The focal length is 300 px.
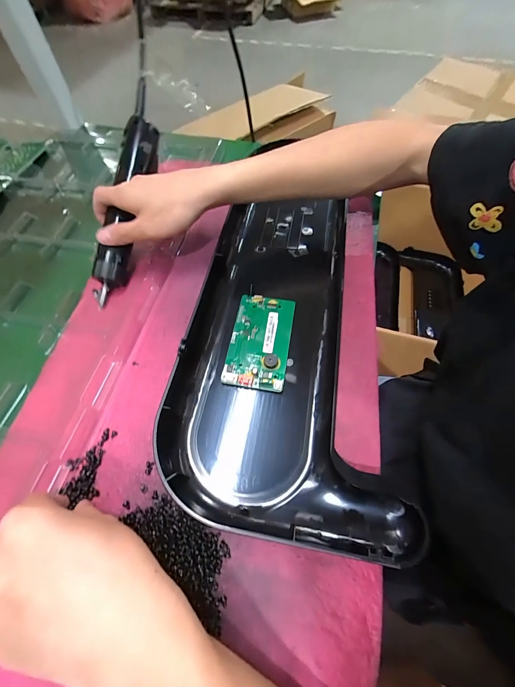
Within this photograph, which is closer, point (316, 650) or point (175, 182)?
point (316, 650)

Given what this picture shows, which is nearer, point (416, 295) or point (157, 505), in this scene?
point (157, 505)

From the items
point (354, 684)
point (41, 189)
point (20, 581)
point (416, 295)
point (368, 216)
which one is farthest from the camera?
point (416, 295)

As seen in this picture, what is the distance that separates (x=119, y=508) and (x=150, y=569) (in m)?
0.100

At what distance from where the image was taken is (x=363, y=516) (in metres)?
0.231

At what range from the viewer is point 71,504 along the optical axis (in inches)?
9.33

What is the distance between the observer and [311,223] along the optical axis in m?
0.432

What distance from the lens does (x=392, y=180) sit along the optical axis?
32.4cm

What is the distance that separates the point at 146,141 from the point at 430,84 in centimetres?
123.2

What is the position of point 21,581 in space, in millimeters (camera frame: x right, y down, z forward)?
(-116, 117, 148)

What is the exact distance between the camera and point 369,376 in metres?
0.297

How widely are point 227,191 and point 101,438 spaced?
0.864 ft

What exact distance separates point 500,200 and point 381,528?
0.284 m

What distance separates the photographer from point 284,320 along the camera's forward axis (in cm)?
32.3

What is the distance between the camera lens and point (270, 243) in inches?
17.21

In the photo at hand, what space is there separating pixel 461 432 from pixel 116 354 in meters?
0.356

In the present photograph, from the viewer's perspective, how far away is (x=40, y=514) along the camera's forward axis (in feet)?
0.546

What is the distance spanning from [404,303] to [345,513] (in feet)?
2.872

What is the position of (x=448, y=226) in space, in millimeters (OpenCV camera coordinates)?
(185, -113, 291)

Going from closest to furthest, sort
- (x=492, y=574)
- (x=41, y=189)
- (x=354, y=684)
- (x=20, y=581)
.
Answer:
(x=20, y=581)
(x=354, y=684)
(x=492, y=574)
(x=41, y=189)

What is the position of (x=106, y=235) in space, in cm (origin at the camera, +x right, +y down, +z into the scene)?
(-16.1, -11.5, 32.1)

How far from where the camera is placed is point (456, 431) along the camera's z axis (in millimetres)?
303

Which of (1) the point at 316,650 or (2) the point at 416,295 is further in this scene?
(2) the point at 416,295
